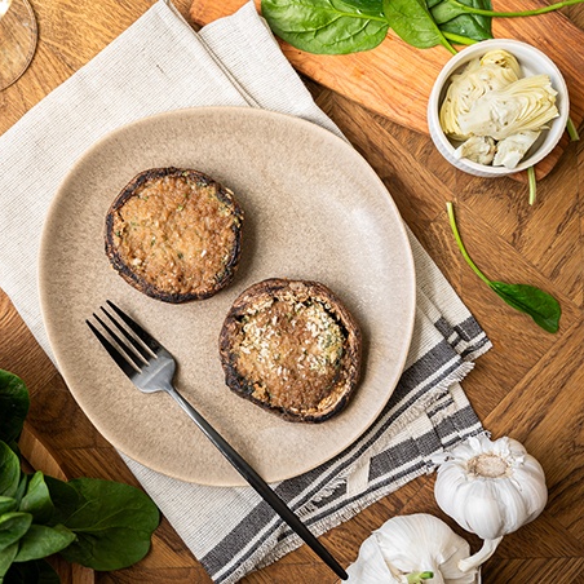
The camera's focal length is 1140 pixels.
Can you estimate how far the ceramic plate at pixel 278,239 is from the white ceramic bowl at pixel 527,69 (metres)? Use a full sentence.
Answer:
The vector from the white ceramic bowl at pixel 527,69 to the ceramic plate at pixel 278,239 has a length of 0.168m.
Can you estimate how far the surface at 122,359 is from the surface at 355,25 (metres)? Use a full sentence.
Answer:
The vector from the surface at 355,25 to the surface at 122,359 has a length of 0.228m.
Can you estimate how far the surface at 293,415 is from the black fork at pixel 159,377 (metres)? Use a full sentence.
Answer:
The vector from the black fork at pixel 159,377 to the surface at 293,415 has a length of 0.077m.
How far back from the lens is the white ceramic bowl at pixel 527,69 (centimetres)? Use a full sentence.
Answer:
The white ceramic bowl at pixel 527,69 has a depth from the camera of 63.4cm.
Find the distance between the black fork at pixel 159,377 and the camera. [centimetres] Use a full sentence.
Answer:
The distance between the lens and the black fork at pixel 159,377 is 62.9cm.
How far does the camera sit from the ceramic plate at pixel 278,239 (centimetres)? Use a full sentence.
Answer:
The z-distance from the camera to the ceramic plate at pixel 278,239 is 64.1cm.
